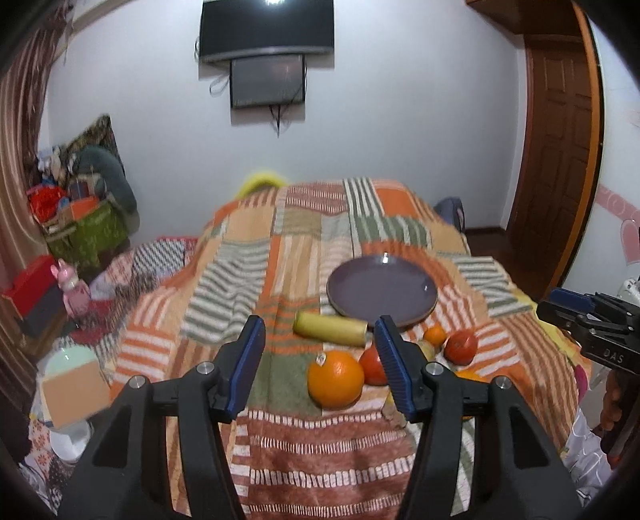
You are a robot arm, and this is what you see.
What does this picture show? A gripper with two dark jaws reaches over a patterned patchwork cover holding a dark plate and several pieces of what look like fruit and vegetables.
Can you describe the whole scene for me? A wide-angle view shows a room with pale walls, a wall-mounted screen and a brown door on the right. A patchwork cover in orange, brown and green fills the middle, with a round plate and some produce resting on it. Assorted belongings are piled on the left, and part of another black gripper-like device appears on the right beside a hand.
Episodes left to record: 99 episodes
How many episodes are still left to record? There are 99 episodes left to record.
Tell me the distance between the camera and the purple plate at (382, 290). Use a full sentence. The purple plate at (382, 290) appears at a camera distance of 42.8 cm.
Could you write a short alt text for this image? Black gripper jaws above a colorful patchwork bedspread with a plate and produce on it.
